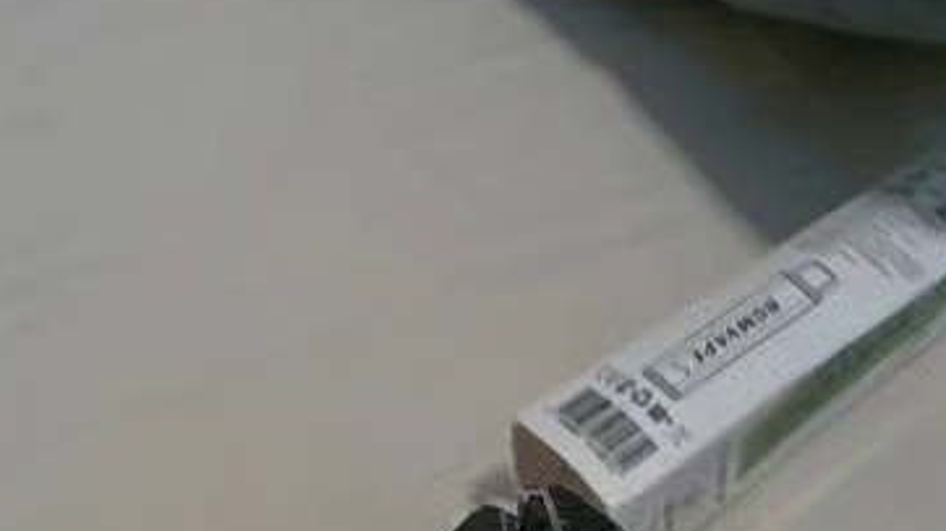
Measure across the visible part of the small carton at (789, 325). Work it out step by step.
True size ≈ 3.8 cm
Edge pixels: (753, 271), (843, 406)
Apparent size = √((843 − 753)² + (406 − 271)²) = 162 px
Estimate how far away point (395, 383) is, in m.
0.28
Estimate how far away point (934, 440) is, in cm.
24.9
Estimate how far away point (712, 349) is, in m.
0.23
